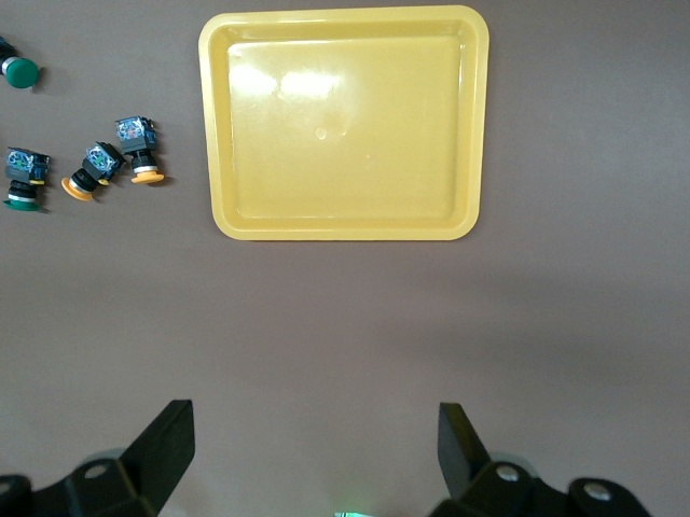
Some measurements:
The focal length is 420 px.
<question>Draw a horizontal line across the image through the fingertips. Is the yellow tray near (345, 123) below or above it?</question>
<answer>above</answer>
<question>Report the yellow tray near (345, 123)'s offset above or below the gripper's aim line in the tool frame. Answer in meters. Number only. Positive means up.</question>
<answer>0.189</answer>
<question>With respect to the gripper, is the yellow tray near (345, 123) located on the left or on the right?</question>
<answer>right</answer>
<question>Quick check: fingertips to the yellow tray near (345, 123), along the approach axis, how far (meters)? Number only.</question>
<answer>0.383</answer>
